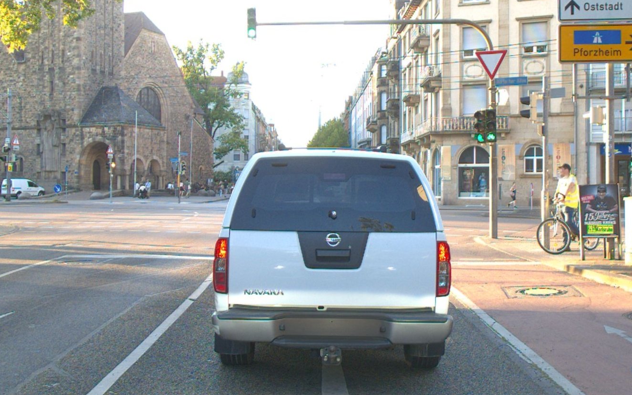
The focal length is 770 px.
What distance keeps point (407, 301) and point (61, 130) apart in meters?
77.5

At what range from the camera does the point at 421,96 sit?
61.2 meters

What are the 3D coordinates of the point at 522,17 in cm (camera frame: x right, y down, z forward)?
(1332, -1106, 4895)

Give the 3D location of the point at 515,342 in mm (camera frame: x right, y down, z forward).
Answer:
(1943, 1350, 7458)

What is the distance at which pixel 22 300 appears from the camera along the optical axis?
33.2 feet

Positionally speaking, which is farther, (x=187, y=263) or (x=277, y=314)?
(x=187, y=263)

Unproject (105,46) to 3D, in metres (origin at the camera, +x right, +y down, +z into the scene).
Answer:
(-21.84, -14.95, 80.44)

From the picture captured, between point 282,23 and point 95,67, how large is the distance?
62.1m

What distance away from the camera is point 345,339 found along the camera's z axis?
5505 mm

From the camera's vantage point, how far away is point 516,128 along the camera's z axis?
4921cm

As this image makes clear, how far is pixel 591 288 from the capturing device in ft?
34.1

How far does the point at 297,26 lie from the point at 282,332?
17.0 metres

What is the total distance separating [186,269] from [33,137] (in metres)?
71.9

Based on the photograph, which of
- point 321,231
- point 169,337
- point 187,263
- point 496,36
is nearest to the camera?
point 321,231

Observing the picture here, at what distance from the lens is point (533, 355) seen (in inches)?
275

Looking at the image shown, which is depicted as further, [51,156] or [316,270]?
[51,156]

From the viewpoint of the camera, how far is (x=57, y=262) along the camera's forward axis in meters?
14.5

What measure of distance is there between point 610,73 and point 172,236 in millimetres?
35641

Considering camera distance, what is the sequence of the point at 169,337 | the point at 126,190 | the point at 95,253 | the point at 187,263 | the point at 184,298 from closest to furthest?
1. the point at 169,337
2. the point at 184,298
3. the point at 187,263
4. the point at 95,253
5. the point at 126,190

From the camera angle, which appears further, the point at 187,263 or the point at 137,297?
the point at 187,263

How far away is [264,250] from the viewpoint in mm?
5495

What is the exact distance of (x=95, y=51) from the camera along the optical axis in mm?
79195

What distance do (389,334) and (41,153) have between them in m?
79.6
